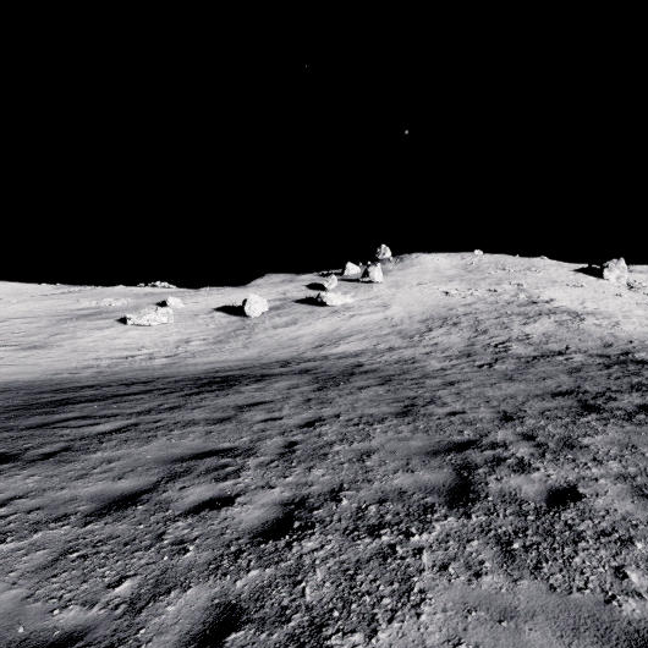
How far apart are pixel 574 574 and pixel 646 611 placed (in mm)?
494

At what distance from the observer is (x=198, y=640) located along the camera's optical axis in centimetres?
252

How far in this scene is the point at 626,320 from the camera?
27627mm

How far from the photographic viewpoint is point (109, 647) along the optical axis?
2.49 m

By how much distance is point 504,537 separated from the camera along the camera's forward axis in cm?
360

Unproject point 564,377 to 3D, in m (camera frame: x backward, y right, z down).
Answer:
(-12.48, 7.82, 1.76)

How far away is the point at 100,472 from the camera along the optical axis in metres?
5.76

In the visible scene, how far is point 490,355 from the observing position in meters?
18.8

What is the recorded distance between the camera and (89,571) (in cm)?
333

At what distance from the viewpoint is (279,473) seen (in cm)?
543

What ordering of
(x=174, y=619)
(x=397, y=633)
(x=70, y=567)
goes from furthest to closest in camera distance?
(x=70, y=567), (x=174, y=619), (x=397, y=633)

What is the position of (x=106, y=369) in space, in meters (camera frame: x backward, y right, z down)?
(-22.91, -12.61, 2.75)

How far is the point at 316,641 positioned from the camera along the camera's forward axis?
8.09ft

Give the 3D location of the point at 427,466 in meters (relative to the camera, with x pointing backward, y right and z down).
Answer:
(-5.47, 1.49, 2.06)

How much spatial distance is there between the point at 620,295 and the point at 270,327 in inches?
1628

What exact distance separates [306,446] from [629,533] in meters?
4.43

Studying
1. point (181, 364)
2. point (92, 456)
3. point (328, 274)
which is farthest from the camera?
point (328, 274)

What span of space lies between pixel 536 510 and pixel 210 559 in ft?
11.1

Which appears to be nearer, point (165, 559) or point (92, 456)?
point (165, 559)

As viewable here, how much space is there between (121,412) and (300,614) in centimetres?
897

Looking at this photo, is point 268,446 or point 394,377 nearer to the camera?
point 268,446

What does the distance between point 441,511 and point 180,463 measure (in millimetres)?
3977

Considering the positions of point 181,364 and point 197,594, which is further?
point 181,364
